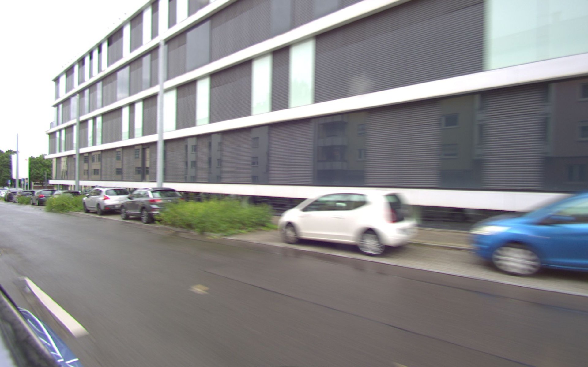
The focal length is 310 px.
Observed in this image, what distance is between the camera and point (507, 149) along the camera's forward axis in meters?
9.15

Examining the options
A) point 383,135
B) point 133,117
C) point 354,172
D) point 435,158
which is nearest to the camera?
point 435,158

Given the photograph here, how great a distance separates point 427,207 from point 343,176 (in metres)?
3.64

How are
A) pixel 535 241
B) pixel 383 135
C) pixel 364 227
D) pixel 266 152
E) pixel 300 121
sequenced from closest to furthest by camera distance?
1. pixel 535 241
2. pixel 364 227
3. pixel 383 135
4. pixel 300 121
5. pixel 266 152

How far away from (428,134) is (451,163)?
1266 mm

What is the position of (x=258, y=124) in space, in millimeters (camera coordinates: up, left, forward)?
(2914, 1583, 15823)

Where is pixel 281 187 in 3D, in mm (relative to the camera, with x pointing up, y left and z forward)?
(-211, 357, 14578)

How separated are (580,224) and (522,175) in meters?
4.85

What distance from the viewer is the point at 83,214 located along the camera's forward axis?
62.5ft

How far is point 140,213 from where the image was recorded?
45.3 ft

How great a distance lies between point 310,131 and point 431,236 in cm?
707

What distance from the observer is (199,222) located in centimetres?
1069

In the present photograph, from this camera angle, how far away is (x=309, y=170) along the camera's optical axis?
14.0 m

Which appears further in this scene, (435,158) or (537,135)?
(435,158)

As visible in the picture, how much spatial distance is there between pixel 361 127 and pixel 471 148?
158 inches

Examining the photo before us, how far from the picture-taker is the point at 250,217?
37.3 ft

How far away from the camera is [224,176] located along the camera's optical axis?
18022mm

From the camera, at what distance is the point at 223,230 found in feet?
32.8

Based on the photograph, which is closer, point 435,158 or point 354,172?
point 435,158

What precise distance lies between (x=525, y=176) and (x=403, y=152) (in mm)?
3640

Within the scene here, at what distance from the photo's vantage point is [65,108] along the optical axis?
40.5m

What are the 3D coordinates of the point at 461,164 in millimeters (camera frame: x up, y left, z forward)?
(567, -5584, 9905)

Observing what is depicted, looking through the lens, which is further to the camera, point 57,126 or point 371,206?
point 57,126
